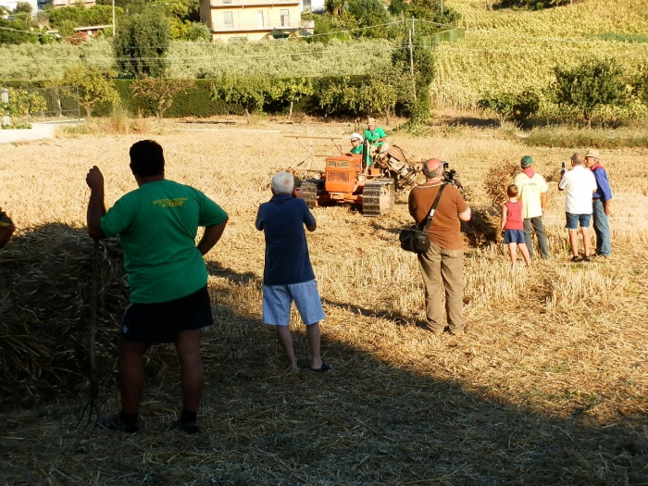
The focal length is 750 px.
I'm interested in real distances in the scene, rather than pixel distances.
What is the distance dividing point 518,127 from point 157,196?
1159 inches

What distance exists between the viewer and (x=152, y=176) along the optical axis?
15.1ft

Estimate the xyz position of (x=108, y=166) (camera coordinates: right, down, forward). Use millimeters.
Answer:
(-5769, -2060, 20109)

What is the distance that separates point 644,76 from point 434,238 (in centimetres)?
2971

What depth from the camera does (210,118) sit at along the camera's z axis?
4503 cm

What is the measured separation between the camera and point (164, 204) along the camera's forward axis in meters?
4.54

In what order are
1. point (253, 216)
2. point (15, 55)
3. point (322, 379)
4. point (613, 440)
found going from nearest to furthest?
1. point (613, 440)
2. point (322, 379)
3. point (253, 216)
4. point (15, 55)

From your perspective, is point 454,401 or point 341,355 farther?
point 341,355

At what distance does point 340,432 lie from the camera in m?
4.98

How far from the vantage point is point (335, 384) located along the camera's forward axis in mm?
5902

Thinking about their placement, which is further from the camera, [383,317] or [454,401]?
[383,317]

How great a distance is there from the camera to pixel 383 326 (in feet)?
24.1

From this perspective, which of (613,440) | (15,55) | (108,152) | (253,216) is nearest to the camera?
(613,440)

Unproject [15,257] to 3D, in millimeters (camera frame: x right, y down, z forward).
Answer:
(-2492, 120, 6055)

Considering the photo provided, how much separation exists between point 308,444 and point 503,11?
7642 centimetres

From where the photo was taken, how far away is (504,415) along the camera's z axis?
5.28 m

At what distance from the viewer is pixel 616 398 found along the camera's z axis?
5.54 meters

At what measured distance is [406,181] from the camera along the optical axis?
15.2 meters

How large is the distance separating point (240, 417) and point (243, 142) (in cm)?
2394

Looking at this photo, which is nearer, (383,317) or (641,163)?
(383,317)

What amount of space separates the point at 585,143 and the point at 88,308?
2290 cm

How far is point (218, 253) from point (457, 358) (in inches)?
208

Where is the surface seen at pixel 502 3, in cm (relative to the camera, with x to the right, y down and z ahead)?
(1875, -2523, 7894)
